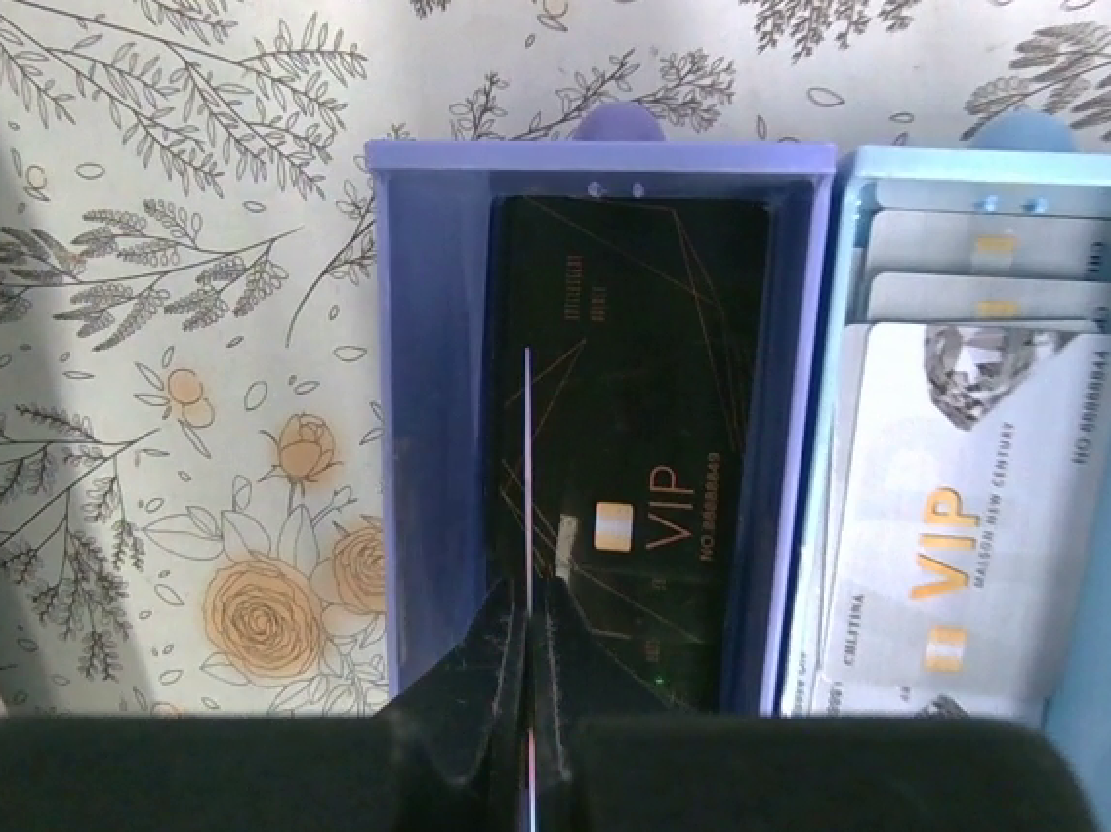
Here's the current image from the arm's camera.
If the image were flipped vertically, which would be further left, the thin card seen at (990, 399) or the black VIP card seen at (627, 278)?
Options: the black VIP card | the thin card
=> the black VIP card
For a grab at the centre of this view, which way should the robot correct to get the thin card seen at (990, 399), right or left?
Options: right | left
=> right
